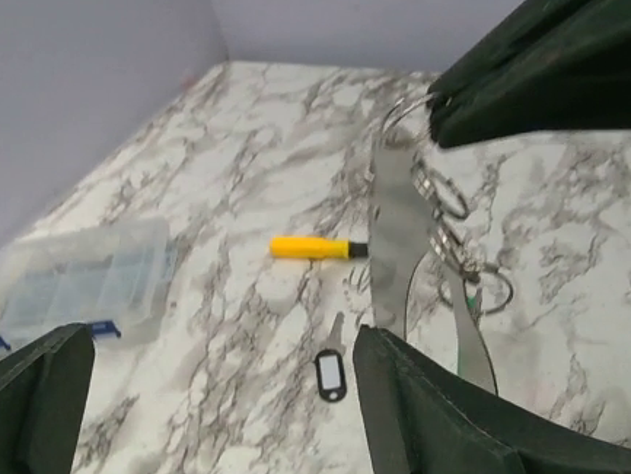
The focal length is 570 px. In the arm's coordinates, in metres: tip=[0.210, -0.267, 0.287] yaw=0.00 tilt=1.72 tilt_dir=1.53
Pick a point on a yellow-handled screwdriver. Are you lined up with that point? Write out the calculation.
Yellow-handled screwdriver: pixel (283, 247)
Going straight down, the gripper lands: below the picture
Error right in the picture ~ -0.022 m
Error up in the picture ~ 0.333 m
Picture right, in the arm's axes = (cos(yaw), sin(yaw)) = (cos(0.00), sin(0.00)) = (1.000, 0.000)
Picture up, in the arm's axes = (-sin(yaw), cos(yaw)) = (0.000, 1.000)
Move = error right * picture right + error up * picture up = -0.022 * (1.000, 0.000) + 0.333 * (0.000, 1.000) = (-0.022, 0.333) m
Target = tip + move = (0.210, -0.267) + (-0.022, 0.333) = (0.188, 0.066) m
Distance to move = sqrt((-0.022)**2 + 0.333**2) = 0.334 m
Lined up (within 0.02 m)? 0.334 >= 0.02, so no
